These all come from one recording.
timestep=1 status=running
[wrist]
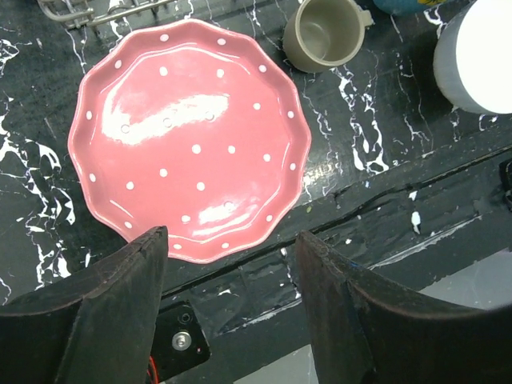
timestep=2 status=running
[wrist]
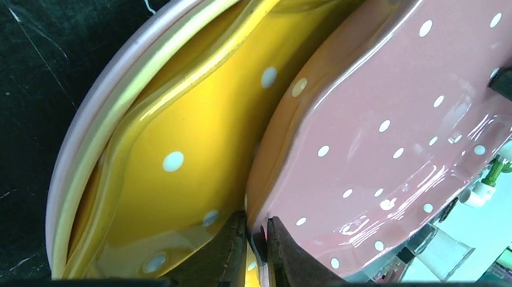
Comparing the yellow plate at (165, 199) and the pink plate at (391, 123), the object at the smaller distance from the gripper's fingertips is the yellow plate.
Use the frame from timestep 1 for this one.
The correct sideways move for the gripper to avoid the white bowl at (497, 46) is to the left.
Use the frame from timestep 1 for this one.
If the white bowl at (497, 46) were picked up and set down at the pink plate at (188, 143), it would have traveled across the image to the left.
